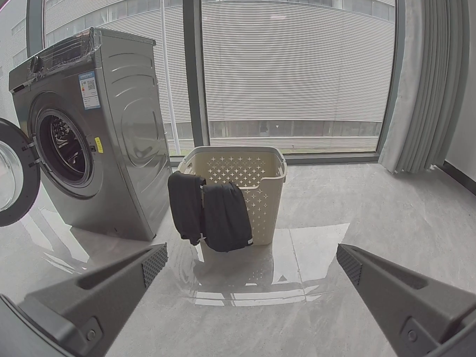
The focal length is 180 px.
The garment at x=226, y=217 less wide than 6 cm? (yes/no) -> No
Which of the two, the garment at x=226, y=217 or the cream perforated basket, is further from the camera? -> The cream perforated basket
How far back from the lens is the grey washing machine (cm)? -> 49.1 cm
